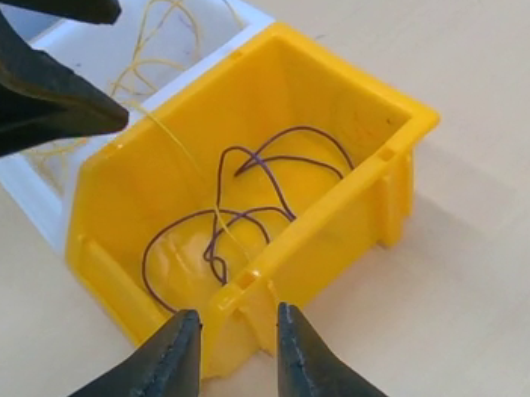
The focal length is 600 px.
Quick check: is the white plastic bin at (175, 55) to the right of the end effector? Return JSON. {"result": false}
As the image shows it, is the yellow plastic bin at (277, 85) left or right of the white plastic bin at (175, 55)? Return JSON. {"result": "right"}
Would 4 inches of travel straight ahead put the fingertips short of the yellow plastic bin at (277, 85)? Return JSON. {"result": true}
